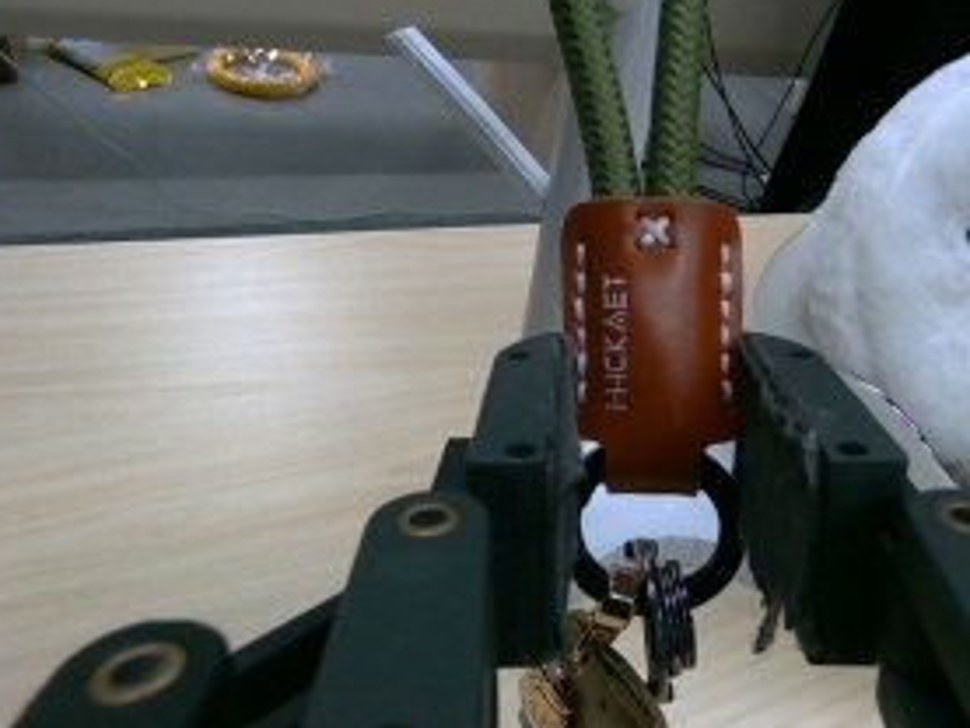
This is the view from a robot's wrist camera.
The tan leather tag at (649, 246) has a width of 0.018 m.
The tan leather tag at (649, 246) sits 0.084 m from the camera.
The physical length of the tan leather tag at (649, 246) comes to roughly 0.033 m.
